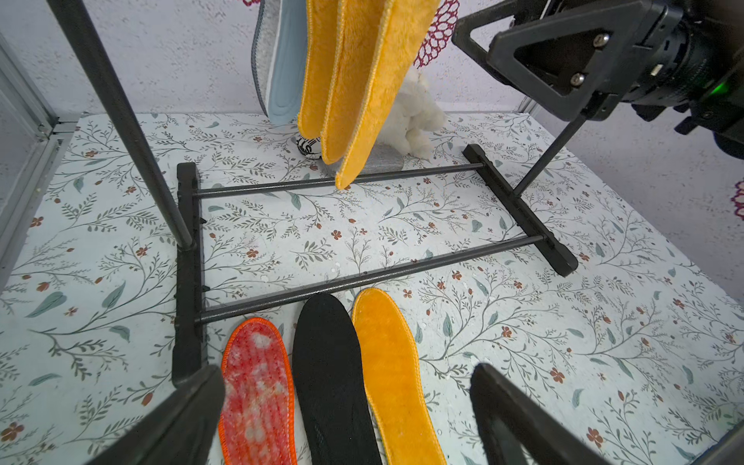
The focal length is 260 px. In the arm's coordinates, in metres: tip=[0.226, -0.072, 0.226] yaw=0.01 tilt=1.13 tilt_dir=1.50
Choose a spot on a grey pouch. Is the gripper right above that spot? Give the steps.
Grey pouch: pixel (382, 159)
Where the gripper would land: (320, 418)
Offset right in the image ≈ 0.088 m
Offset up in the image ≈ 0.388 m
Image right, in the arm's axes = (cos(yaw), sin(yaw)) = (cos(0.01), sin(0.01)) = (1.000, 0.010)
Image up, in the arm's axes = (-sin(yaw), cos(yaw)) = (-0.010, 1.000)
Move = offset right × image right + offset up × image up = 0.088 × (1.000, 0.010) + 0.388 × (-0.010, 1.000) = (0.084, 0.389) m
New position = tip + move = (0.226, -0.072) + (0.084, 0.389) = (0.310, 0.317) m
Length of the move = √(0.084² + 0.389²) = 0.398 m
Lined up (within 0.02 m)? 0.398 ≥ 0.02, so no
